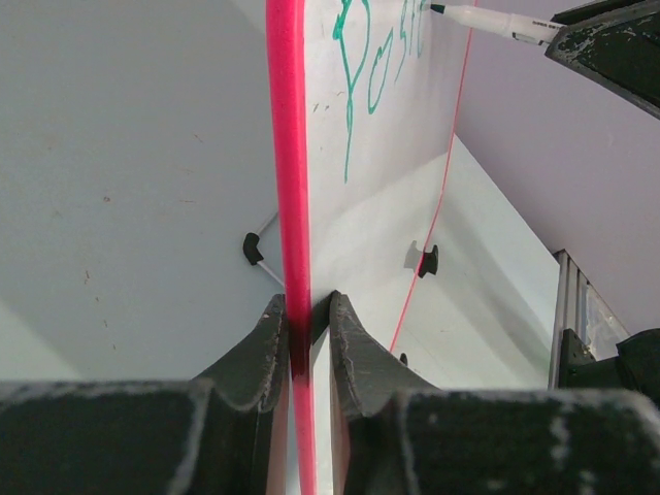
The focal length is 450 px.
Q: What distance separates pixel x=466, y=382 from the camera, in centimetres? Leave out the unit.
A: 45.4
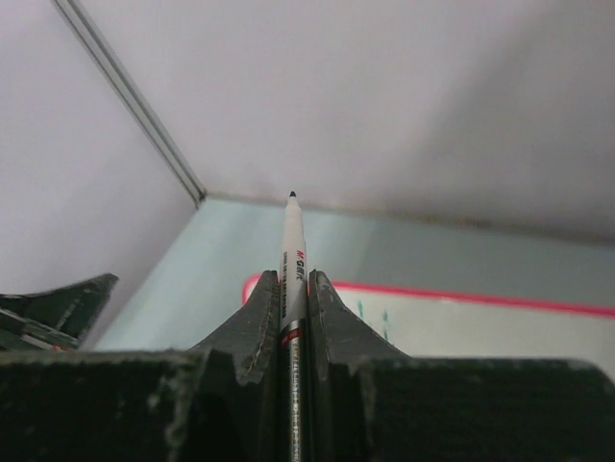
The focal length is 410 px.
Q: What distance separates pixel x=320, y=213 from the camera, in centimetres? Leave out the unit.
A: 78.4
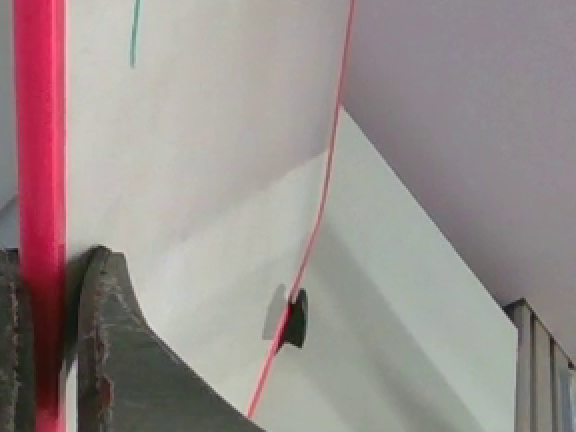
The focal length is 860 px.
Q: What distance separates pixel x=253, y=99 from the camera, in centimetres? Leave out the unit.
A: 25.9
